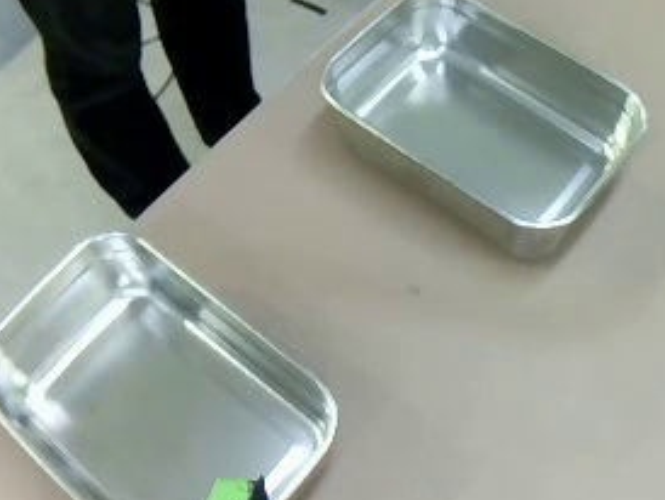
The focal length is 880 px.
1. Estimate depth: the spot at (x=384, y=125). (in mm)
579 millimetres
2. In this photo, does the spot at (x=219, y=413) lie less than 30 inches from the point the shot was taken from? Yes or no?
Yes
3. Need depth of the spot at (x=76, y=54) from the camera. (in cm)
110.3 centimetres
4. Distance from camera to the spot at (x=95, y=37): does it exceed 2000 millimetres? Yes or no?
No
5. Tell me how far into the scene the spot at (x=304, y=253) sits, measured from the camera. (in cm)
54.1 centimetres
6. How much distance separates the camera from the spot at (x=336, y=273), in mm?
534 millimetres
